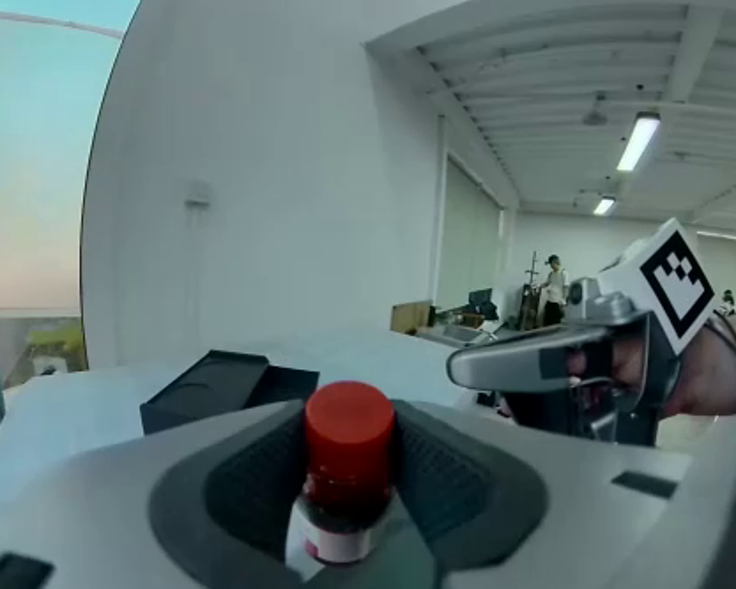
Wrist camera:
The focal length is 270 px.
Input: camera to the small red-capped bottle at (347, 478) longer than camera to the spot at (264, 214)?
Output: No
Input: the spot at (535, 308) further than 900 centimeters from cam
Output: No
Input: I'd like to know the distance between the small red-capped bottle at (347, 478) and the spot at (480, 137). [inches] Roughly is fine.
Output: About 139 inches
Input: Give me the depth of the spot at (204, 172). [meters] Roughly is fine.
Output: About 0.79 meters
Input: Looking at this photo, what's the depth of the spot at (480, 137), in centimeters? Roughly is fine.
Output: About 273 centimeters
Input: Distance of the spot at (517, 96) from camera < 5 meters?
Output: Yes
